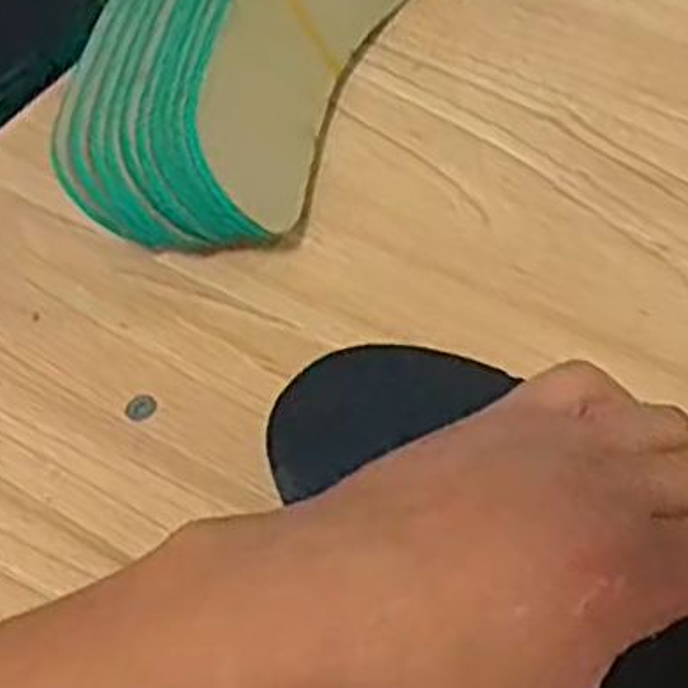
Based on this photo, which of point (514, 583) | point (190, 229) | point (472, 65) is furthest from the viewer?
point (472, 65)

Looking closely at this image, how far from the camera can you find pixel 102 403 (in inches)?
14.75

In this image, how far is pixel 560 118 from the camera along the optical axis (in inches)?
17.00

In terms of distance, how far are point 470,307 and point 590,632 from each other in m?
0.176

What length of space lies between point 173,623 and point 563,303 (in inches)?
7.79

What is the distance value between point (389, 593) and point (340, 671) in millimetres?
19

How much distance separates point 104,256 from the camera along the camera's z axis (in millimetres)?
414

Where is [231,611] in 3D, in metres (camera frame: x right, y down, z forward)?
(-0.024, 0.058, 0.231)

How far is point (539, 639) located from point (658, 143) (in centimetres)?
25.7

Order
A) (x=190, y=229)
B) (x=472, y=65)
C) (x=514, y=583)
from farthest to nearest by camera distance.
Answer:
1. (x=472, y=65)
2. (x=190, y=229)
3. (x=514, y=583)

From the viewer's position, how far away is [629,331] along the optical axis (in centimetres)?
36.4

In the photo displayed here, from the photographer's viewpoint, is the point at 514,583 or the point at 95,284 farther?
the point at 95,284

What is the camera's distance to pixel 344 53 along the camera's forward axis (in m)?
0.452

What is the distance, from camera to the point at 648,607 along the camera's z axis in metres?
0.229

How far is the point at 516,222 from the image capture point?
0.400m

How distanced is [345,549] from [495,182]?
0.710ft

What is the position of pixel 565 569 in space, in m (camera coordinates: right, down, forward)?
(0.048, 0.049, 0.224)

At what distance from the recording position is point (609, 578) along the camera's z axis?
225 mm

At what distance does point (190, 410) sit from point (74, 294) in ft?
0.231

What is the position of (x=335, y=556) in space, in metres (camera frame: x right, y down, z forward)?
(-0.002, 0.047, 0.234)

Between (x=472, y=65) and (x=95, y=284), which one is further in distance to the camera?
(x=472, y=65)

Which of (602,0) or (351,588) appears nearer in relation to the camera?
(351,588)

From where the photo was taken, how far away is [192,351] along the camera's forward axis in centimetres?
38.4
